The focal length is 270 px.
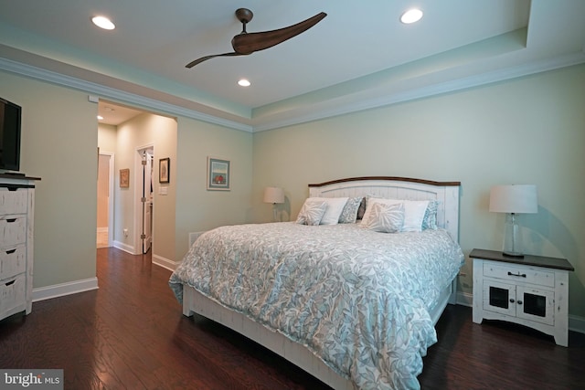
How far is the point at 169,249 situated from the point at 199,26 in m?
3.14

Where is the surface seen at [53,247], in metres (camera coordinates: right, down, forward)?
(-2.60, 0.57, 2.97)

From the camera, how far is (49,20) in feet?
7.62

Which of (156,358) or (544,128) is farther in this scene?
(544,128)

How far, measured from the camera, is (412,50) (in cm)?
271

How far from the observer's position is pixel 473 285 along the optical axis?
104 inches

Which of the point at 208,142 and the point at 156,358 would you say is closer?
the point at 156,358

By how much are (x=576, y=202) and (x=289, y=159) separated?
11.2ft

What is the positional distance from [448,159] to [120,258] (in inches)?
206

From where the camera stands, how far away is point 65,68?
2.78m

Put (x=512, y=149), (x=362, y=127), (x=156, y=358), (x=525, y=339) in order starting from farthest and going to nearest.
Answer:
(x=362, y=127) → (x=512, y=149) → (x=525, y=339) → (x=156, y=358)

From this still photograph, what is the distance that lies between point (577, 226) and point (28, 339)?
4586mm

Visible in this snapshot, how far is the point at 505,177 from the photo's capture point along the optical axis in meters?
2.71

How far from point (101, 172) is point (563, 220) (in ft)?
28.2

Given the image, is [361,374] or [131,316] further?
[131,316]

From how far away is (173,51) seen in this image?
2801 mm

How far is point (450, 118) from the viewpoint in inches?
119

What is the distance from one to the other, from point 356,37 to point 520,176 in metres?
2.05

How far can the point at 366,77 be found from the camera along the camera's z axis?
3268mm

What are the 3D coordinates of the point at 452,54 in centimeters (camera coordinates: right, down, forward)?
(157, -137, 267)

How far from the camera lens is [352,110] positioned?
12.5 ft

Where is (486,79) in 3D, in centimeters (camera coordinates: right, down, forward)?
(198, -118, 279)

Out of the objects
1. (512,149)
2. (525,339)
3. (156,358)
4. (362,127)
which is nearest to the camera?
(156,358)
